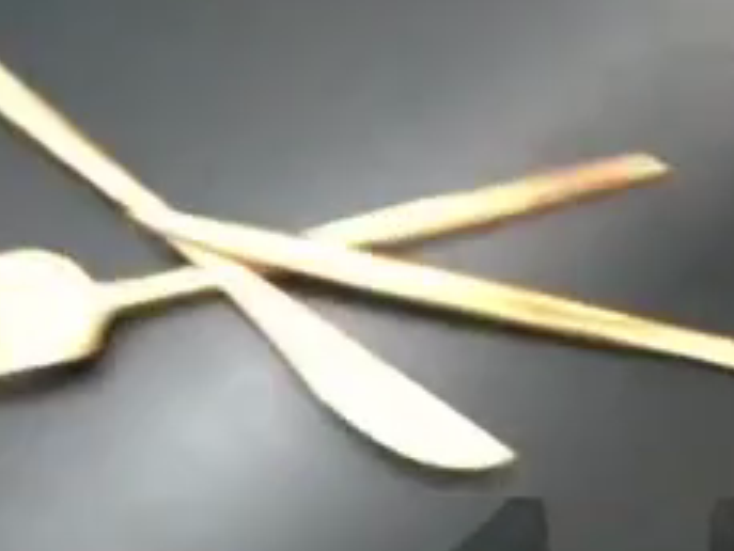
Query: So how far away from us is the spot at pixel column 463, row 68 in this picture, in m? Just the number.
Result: 0.271
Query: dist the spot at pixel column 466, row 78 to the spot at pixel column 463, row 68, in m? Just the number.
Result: 0.003
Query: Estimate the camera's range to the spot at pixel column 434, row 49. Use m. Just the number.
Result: 0.272
